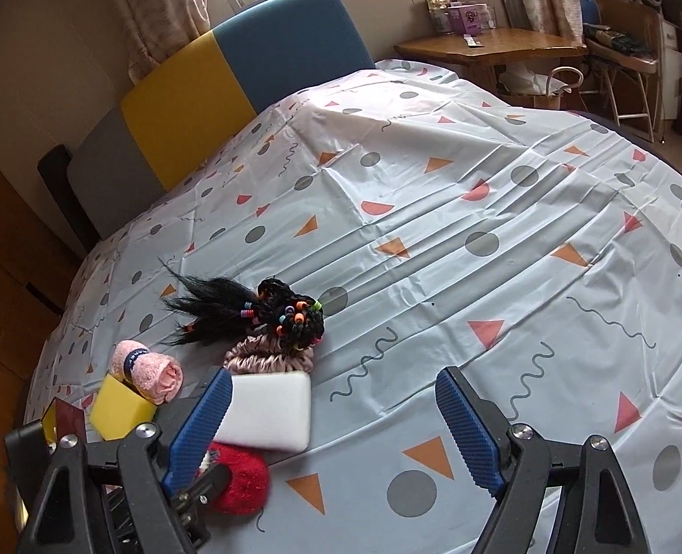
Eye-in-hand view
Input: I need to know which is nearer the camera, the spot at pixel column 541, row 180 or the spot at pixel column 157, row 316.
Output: The spot at pixel column 541, row 180.
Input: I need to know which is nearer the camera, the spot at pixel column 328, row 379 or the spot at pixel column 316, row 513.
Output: The spot at pixel column 316, row 513.
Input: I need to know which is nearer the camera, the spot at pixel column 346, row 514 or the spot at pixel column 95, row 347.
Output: The spot at pixel column 346, row 514.
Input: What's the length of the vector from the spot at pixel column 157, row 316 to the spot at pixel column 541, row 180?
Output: 49.3 centimetres.
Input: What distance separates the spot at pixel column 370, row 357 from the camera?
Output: 21.7 centimetres.
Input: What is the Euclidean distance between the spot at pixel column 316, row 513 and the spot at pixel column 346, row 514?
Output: 2.1 centimetres.
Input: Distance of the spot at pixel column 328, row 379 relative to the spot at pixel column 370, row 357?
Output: 3.7 centimetres.
